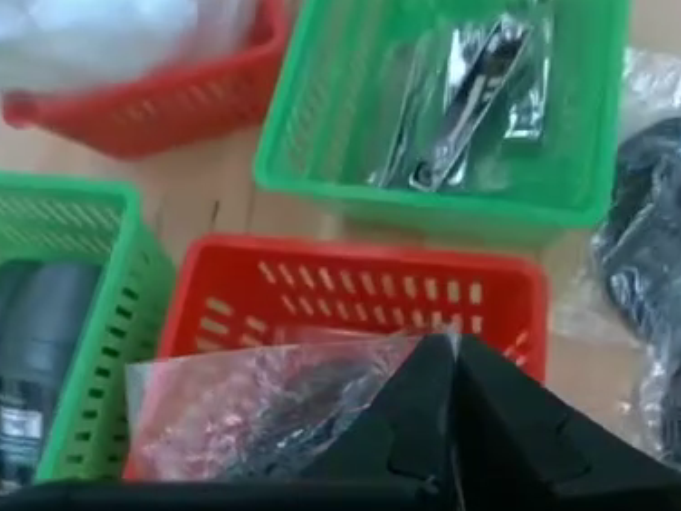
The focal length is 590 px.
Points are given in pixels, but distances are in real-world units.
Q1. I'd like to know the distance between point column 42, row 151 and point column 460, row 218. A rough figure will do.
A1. 22 centimeters

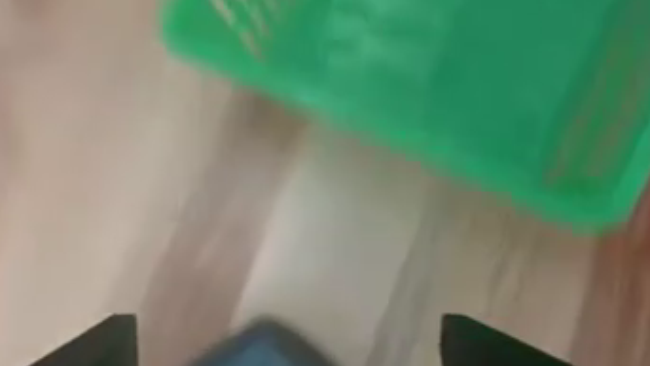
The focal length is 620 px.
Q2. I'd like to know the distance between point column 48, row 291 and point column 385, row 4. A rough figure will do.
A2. 15 centimeters

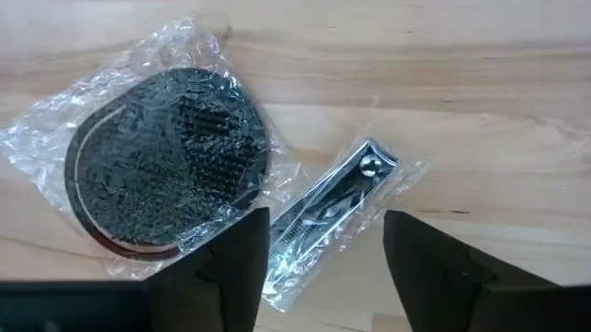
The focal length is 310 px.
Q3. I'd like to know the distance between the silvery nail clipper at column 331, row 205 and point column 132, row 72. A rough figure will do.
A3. 11 centimeters

